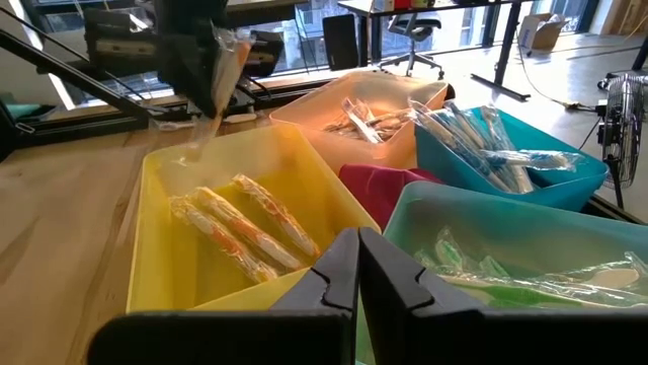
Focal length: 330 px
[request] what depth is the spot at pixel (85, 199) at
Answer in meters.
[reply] 0.432 m
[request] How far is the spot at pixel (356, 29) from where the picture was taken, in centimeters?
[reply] 318.3 cm
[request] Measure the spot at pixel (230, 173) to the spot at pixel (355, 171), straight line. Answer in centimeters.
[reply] 17.8 cm
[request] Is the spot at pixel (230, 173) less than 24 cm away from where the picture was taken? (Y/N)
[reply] N
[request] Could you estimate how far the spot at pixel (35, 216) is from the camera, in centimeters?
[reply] 40.5 cm
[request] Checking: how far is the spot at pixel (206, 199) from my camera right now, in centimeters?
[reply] 39.8 cm
